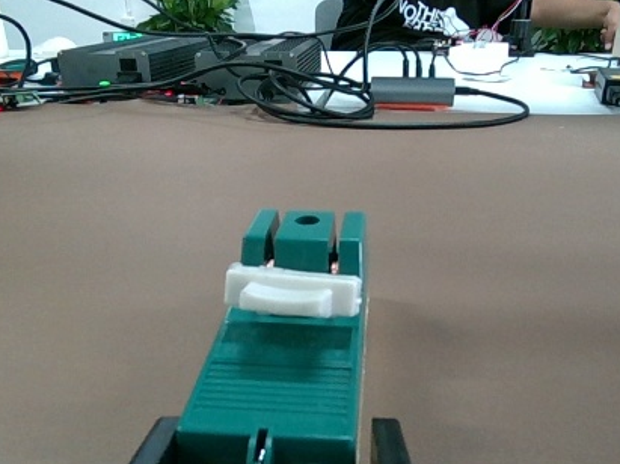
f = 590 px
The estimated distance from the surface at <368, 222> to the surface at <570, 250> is one hundred ten millimetres.
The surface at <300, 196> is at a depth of three hundred seventy-nine millimetres.
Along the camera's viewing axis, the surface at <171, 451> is one hundred forty millimetres out.
